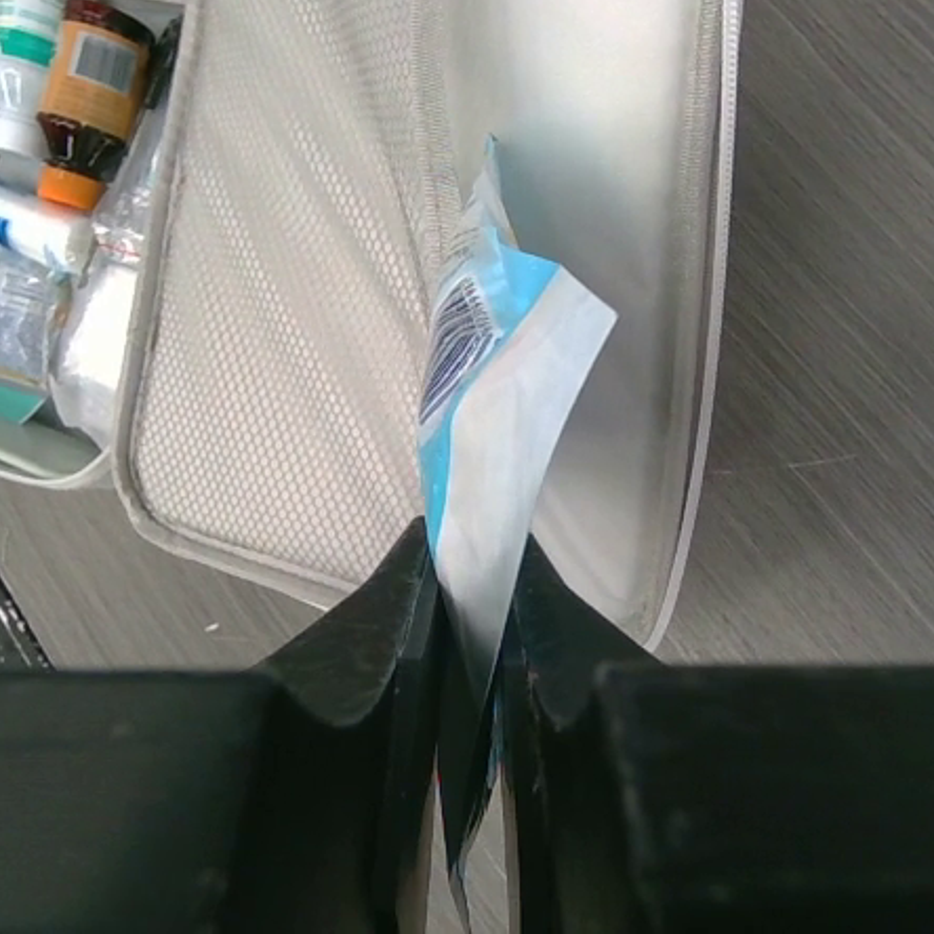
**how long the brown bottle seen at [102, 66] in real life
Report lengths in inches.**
Roughly 4 in.

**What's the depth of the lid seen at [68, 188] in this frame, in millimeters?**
Looks like 406 mm.

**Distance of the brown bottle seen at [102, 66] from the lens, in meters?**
Depth: 0.39 m.

